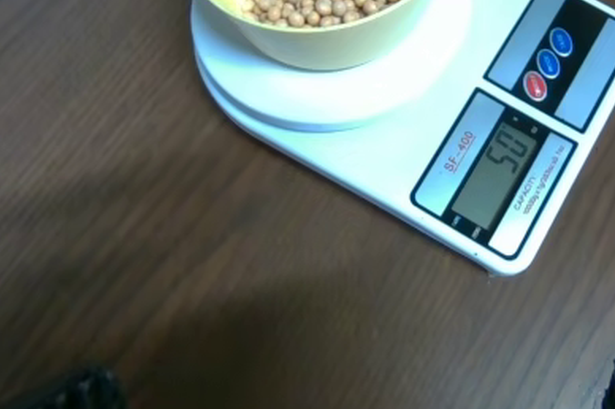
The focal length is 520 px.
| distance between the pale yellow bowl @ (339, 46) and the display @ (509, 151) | 4 inches |
